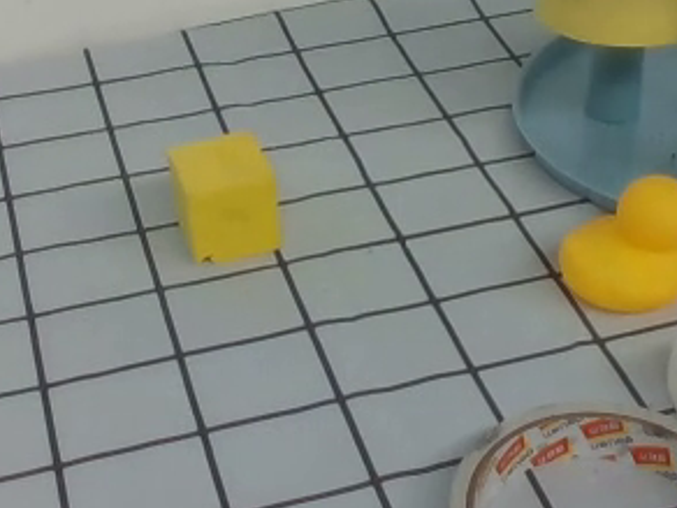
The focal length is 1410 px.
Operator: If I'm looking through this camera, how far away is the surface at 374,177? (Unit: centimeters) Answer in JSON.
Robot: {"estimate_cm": 59.2}
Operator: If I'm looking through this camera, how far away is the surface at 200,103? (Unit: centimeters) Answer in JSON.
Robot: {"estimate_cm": 64.7}
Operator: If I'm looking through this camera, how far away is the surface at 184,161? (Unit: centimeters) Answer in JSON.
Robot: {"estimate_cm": 54.3}
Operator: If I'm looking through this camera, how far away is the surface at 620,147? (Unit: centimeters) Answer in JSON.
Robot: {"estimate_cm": 59.8}
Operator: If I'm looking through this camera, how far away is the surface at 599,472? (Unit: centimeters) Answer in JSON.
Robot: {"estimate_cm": 44.8}
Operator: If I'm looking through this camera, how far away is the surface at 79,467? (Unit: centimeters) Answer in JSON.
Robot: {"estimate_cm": 46.2}
